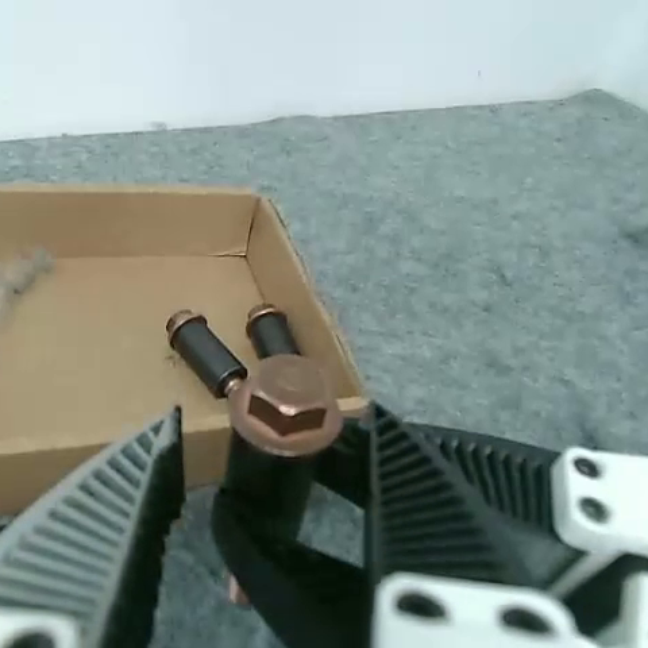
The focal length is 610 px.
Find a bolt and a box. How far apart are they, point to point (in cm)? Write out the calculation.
Bolt: at (204, 354), depth ≈ 28.7 cm
Box: at (91, 201), depth ≈ 33.1 cm
Gap across the image ≈ 10.4 cm
Depth gap = 33.1 - 28.7 = 4.4 cm
Straight-line distance = √(gap across the image² + depth gap²) = √(10.4² + 4.4²) = 11.3 cm
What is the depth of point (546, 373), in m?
0.34
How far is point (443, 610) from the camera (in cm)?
7.1
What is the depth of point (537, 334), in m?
0.36
